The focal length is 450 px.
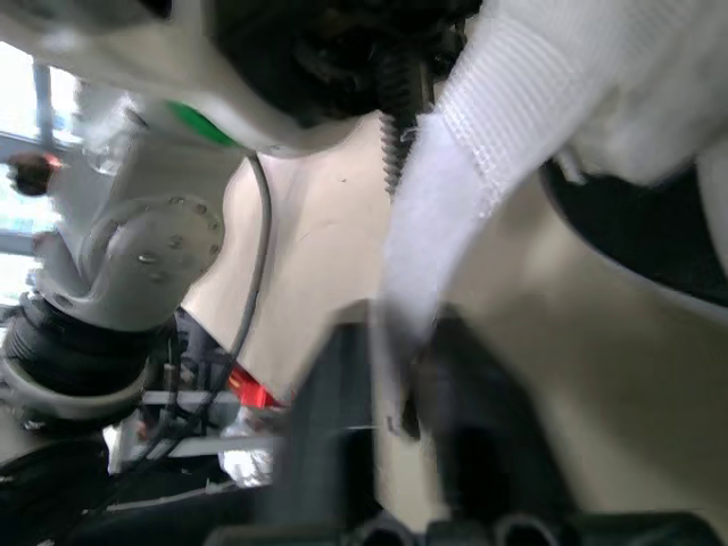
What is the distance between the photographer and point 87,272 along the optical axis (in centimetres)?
15.3

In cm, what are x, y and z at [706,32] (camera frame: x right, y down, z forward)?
(5.0, -3.6, 6.5)

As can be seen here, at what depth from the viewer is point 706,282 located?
0.281 ft

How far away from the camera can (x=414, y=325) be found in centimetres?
7.9

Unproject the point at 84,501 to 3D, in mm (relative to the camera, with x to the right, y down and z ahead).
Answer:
(-138, 109, 215)

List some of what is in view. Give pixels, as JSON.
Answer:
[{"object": "white woven strap", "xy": [456, 193]}]

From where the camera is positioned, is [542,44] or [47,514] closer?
[542,44]

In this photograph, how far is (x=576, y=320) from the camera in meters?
0.118

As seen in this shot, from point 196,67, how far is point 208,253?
10.1 centimetres

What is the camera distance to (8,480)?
0.634 ft

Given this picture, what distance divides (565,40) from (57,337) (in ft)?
0.632

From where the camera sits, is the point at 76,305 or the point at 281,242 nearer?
the point at 76,305

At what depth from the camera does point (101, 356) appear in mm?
182

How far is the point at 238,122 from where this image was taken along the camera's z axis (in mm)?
99

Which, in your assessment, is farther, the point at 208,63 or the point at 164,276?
the point at 164,276

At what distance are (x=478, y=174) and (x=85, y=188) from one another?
129mm

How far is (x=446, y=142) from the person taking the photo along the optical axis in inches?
2.80

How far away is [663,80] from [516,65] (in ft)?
0.073
